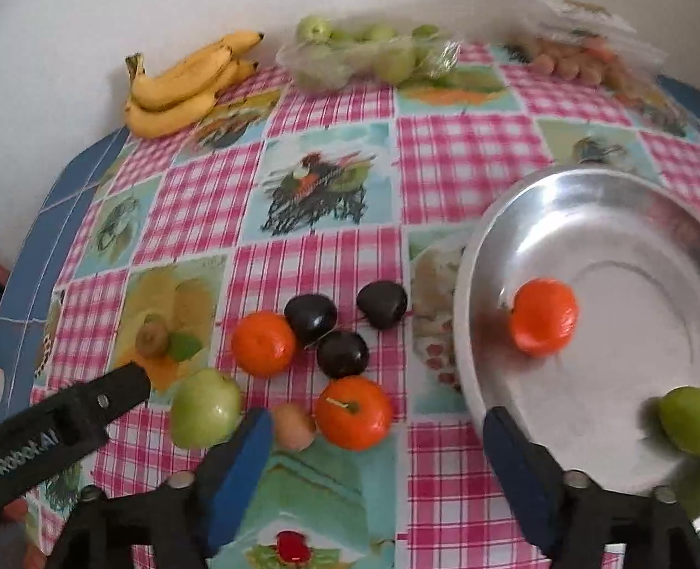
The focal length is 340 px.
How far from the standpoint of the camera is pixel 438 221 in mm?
216

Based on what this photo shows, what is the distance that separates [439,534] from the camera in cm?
13.0

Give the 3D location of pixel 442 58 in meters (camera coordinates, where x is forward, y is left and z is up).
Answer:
(0.262, -0.081, 0.216)

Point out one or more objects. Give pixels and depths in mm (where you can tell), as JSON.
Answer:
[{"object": "tan fruit", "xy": [294, 426], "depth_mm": 155}, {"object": "green apple", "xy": [205, 408], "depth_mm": 158}, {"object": "brown kiwi", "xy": [151, 336], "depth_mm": 203}, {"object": "orange tangerine", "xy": [543, 315], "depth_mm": 140}, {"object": "green fruit", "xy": [694, 421]}]

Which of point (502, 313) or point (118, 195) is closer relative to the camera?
point (502, 313)

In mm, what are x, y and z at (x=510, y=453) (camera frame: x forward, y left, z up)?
(79, -44, -46)

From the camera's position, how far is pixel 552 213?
18.7cm

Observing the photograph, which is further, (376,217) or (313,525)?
(376,217)

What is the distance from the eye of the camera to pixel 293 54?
0.963 feet

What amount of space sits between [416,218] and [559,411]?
5.83 inches

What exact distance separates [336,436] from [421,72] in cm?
32.0

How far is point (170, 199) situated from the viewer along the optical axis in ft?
0.987

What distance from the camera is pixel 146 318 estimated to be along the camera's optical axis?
0.781 ft

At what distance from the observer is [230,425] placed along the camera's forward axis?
0.164 m

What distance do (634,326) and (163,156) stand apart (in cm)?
48.0

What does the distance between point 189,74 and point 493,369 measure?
440 mm

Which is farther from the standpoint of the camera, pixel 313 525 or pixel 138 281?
pixel 138 281

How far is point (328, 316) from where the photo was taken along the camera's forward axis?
0.185m
